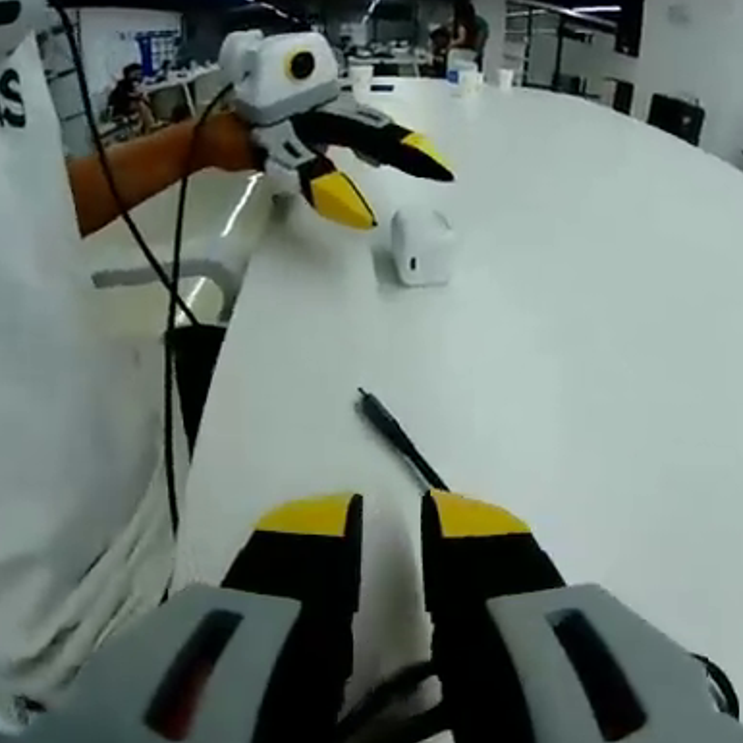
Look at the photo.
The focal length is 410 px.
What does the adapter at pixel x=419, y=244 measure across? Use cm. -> 3.9 centimeters
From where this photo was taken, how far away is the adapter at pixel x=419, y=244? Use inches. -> 9.5 inches
